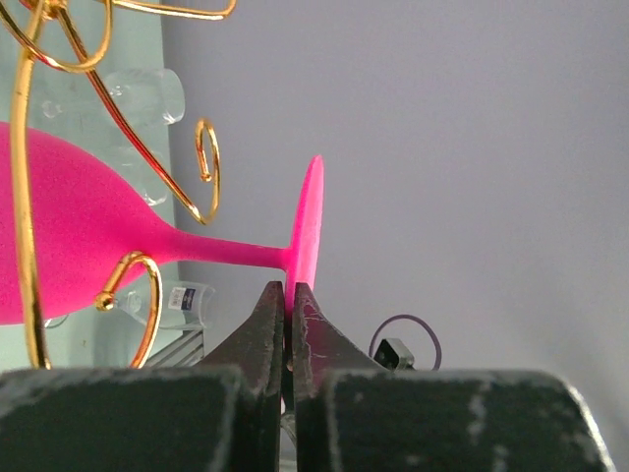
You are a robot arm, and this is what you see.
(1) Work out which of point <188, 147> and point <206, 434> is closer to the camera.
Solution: That's point <206, 434>.
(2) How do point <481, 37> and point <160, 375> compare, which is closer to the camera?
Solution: Point <160, 375> is in front.
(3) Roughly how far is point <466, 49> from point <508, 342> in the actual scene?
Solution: Somewhere around 555mm.
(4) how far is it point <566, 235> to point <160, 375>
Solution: Approximately 888mm.
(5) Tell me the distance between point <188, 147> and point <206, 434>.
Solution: Somewhere around 923mm.
